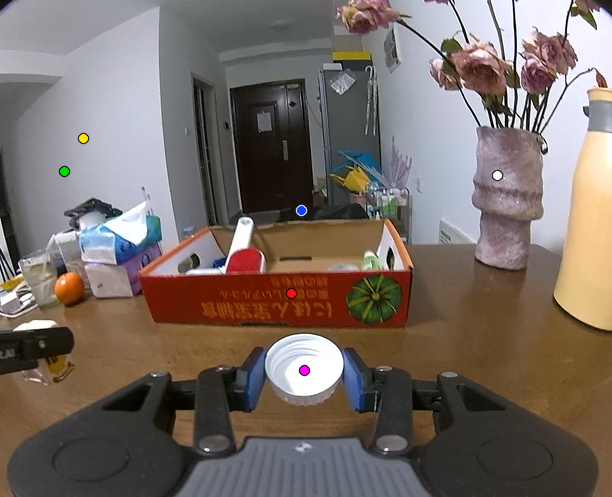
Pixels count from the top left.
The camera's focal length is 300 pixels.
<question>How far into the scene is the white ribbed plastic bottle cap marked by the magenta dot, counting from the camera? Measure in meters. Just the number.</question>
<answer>0.13</answer>
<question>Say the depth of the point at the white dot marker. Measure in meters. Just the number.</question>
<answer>0.40</answer>
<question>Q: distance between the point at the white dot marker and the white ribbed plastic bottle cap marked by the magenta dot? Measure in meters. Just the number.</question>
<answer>0.45</answer>
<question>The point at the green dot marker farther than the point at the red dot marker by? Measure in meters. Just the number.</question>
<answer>2.12</answer>
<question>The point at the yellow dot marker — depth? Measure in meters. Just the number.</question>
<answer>2.34</answer>
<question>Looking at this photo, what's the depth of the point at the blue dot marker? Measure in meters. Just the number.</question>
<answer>1.59</answer>
